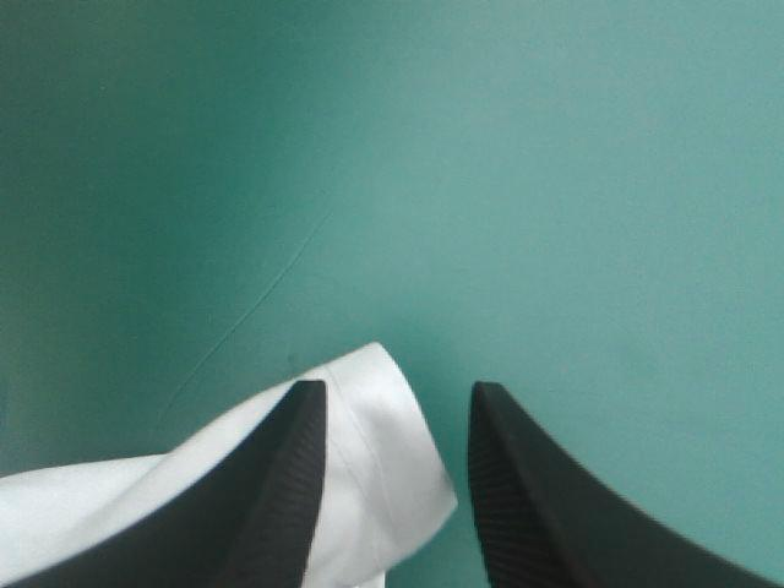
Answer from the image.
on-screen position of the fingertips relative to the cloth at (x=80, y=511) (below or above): above
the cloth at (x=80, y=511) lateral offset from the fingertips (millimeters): 90 left
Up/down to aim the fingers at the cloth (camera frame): down
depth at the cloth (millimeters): 174
